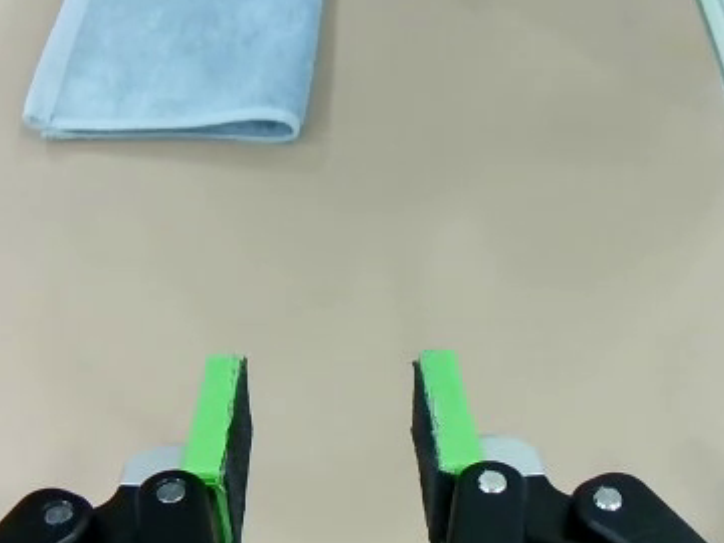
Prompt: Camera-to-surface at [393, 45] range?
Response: ~44.8 cm.

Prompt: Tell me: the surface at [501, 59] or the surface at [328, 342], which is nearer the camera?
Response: The surface at [328, 342].

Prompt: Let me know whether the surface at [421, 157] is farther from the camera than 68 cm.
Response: No.

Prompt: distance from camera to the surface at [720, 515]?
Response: ~34.4 cm.

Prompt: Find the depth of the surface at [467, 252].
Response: ~39.6 cm.

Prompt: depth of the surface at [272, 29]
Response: ~44.8 cm.

